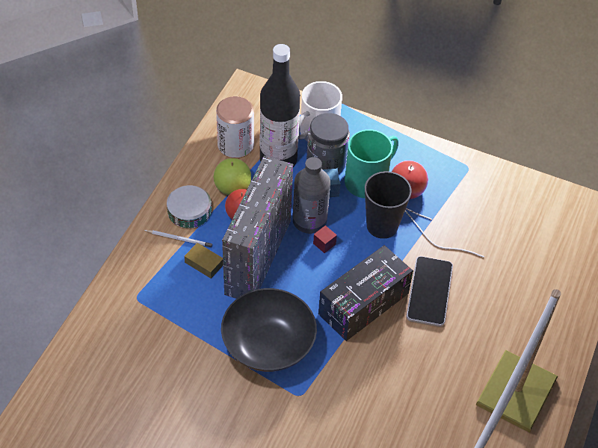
i need the depth for the cup at column 389, row 196
[metres] Return JSON.
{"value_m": 2.08}
So how far away from us is the box at column 257, row 228 in this picture, in metres? Return JSON.
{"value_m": 1.87}
How distant is the point at column 229, row 260 from the cup at column 389, row 196, in metres? Return JSON.
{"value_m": 0.37}
Along the optical axis, what's the offset from the point at column 88, row 440 to the point at column 370, row 233, in metres? Return JSON.
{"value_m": 0.28}
How far is the point at column 424, row 179 located from the box at column 257, row 228, in metres? Return JSON.
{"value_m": 0.40}
Checking: how far is the point at column 241, row 95 from my camera right now, in metres? Return JSON.
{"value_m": 2.30}
